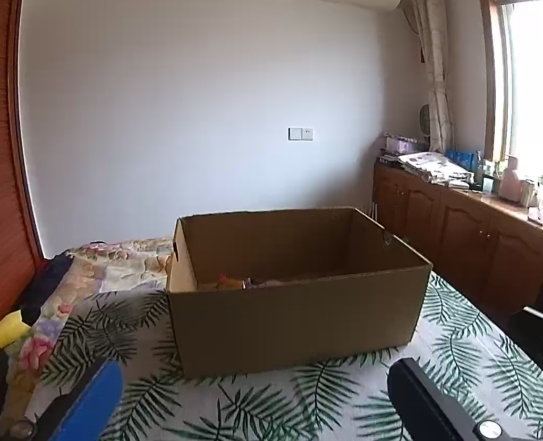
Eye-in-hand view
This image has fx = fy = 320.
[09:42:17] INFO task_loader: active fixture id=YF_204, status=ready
How far do you reckon the low wooden cabinet at (496, 229) is from the open brown cardboard box at (296, 319)?
Answer: 1.39 m.
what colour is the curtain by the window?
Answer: The curtain is a pale beige or grey.
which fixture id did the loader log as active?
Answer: YF_204
Please tell me the depth of the open brown cardboard box at (296, 319) as seen from the camera.
Answer: 0.33 m.
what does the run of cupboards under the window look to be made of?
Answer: brown wood
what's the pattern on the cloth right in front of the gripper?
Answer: It has a print of palm-like leaves on a pale background.
What is the distance between the camera and the low wooden cabinet at (496, 229)?
Answer: 1.26 m.
